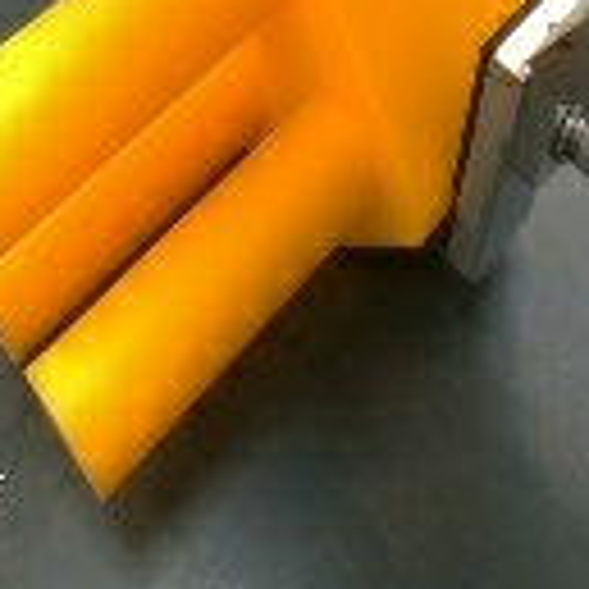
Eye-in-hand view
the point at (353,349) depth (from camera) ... 13.9 centimetres
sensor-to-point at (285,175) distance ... 11.5 centimetres
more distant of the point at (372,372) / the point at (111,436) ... the point at (372,372)
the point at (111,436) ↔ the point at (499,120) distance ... 6.8 centimetres
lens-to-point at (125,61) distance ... 10.4 centimetres
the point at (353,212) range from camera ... 12.1 centimetres
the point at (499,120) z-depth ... 10.6 centimetres
